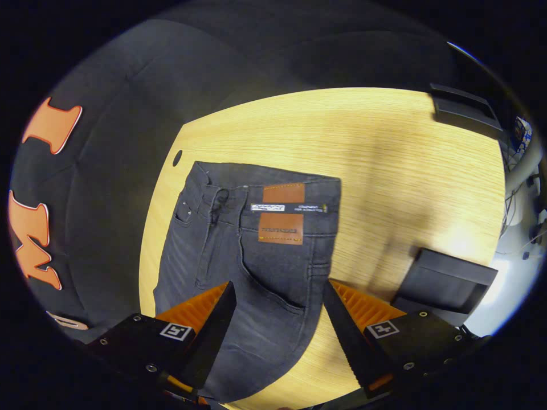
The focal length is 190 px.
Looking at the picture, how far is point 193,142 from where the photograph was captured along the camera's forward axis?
1.368ft

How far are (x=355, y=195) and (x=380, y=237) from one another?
47 mm

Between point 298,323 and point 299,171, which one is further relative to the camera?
point 299,171

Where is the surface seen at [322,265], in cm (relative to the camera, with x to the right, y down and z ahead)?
(4.1, 5.7, 14.1)

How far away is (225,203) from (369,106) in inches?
8.38

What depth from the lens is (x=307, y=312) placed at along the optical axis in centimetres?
13.2

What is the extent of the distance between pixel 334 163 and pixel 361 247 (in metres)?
0.095

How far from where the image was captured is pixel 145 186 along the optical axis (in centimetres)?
52.4

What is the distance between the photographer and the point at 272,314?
0.144m

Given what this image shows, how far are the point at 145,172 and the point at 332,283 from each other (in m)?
0.652

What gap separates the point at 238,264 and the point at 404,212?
6.40 inches

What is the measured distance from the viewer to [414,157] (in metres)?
0.121

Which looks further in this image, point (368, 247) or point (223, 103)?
point (223, 103)

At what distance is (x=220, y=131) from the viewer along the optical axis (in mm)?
339

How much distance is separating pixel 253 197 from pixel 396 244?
0.139 meters

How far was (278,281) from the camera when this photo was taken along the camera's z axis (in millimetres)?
149

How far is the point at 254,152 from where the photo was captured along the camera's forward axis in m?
0.250

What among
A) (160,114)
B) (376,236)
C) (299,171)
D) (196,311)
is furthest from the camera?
(160,114)

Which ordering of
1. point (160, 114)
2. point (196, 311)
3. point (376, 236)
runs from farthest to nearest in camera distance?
1. point (160, 114)
2. point (376, 236)
3. point (196, 311)

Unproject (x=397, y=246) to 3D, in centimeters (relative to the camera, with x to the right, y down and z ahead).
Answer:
(9.6, 3.6, 11.5)

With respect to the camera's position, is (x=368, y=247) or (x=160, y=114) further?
(x=160, y=114)

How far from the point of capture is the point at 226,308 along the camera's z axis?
0.113 metres

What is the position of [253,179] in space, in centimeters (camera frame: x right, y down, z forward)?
(-2.2, -3.2, 19.8)
